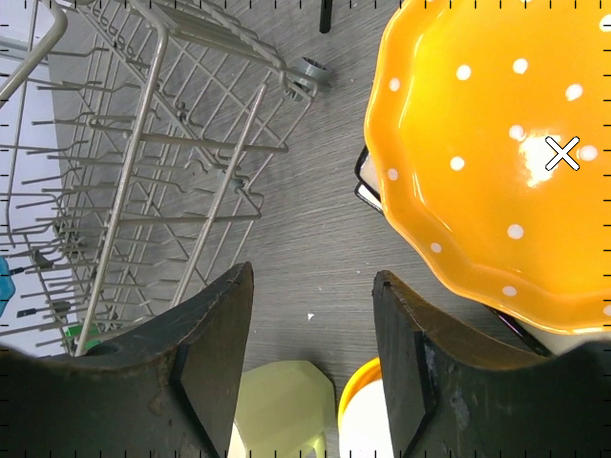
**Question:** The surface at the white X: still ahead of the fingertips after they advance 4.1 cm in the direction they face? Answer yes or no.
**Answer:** Yes

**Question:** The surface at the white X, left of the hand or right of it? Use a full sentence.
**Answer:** Relative to the end effector, the surface at the white X falls on the right.

